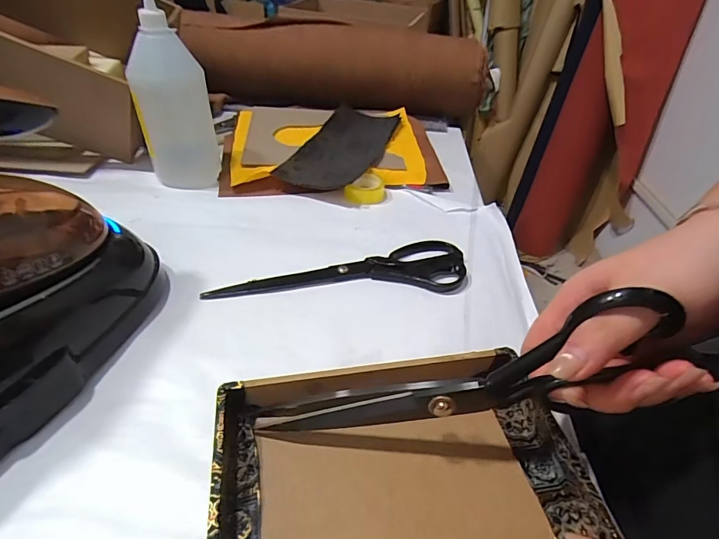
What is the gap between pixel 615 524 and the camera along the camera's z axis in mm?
212

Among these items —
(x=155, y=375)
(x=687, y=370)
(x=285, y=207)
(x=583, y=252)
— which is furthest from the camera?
(x=583, y=252)

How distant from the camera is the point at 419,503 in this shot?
0.244 metres

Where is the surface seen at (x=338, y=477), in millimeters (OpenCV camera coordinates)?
(-13, 128, 256)

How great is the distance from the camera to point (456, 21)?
6.577 ft

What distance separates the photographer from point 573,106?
1408 mm

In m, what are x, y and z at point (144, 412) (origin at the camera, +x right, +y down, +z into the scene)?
(-0.145, 0.097, 0.292)

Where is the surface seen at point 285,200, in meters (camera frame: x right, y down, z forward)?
(-0.086, -0.080, 0.519)

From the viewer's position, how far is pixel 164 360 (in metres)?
0.328

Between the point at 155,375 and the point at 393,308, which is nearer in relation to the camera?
the point at 155,375

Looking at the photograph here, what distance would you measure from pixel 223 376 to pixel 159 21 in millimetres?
362

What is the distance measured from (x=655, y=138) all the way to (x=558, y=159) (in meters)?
0.321

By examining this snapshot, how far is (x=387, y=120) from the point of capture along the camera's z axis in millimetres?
678

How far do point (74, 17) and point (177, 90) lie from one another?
0.285 m

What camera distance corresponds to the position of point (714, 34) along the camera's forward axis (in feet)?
3.784

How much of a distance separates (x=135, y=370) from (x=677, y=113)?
152.1cm

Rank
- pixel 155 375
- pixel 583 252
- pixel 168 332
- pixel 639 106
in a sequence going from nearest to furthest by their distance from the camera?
pixel 155 375 < pixel 168 332 < pixel 639 106 < pixel 583 252

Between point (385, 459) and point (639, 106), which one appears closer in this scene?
point (385, 459)

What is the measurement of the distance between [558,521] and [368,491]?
114 mm

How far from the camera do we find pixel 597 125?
4.748 ft

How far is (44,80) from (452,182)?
46.8 centimetres

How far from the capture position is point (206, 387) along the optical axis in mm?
310

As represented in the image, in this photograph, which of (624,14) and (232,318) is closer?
(232,318)
